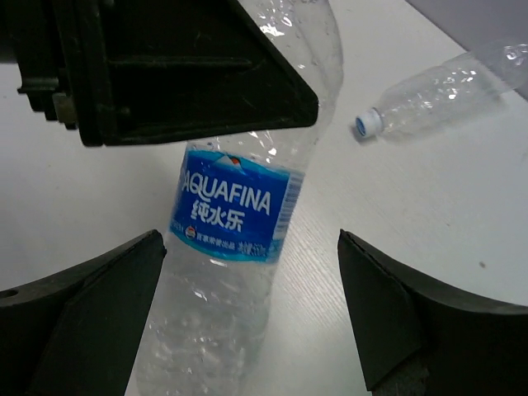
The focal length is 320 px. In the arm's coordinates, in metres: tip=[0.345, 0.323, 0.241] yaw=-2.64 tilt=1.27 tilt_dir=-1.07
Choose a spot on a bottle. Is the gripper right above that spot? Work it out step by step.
Bottle: pixel (450, 90)
Where the gripper would land: (258, 292)
Error right in the picture ~ 0.254 m
Error up in the picture ~ 0.261 m
Picture right, in the arm's axes = (cos(yaw), sin(yaw)) = (cos(-2.64), sin(-2.64)) = (-0.877, -0.481)
Picture up, in the arm's axes = (-sin(yaw), cos(yaw)) = (0.481, -0.877)
Move = error right * picture right + error up * picture up = 0.254 * (-0.877, -0.481) + 0.261 * (0.481, -0.877) = (-0.097, -0.351) m
New position = tip + move = (0.345, 0.323) + (-0.097, -0.351) = (0.248, -0.028) m
Length of the move = sqrt((-0.097)**2 + (-0.351)**2) = 0.364 m
Lined up (within 0.02 m)? 0.364 >= 0.02, so no
